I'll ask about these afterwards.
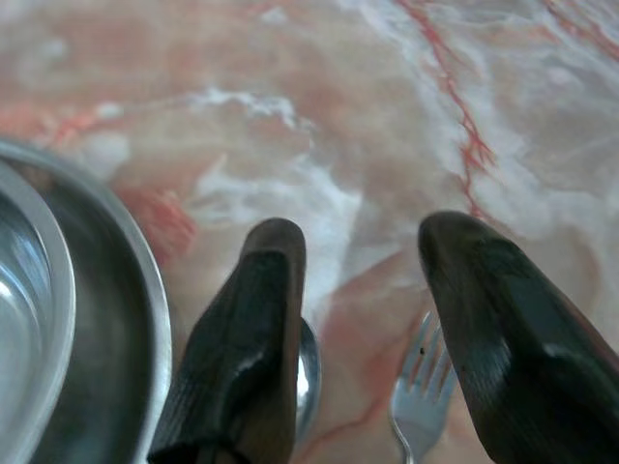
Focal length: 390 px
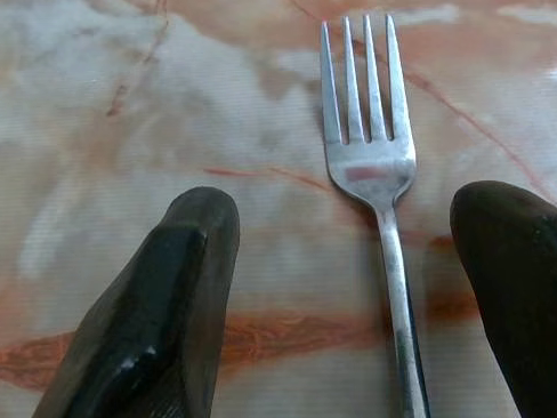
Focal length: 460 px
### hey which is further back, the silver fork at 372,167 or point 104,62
My answer is point 104,62.

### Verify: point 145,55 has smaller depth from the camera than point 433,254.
nope

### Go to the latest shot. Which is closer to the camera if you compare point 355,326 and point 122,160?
Point 355,326.

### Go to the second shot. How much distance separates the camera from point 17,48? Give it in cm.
Roughly 16.7 cm from the viewpoint.

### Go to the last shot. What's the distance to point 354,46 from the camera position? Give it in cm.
Its depth is about 14.6 cm.

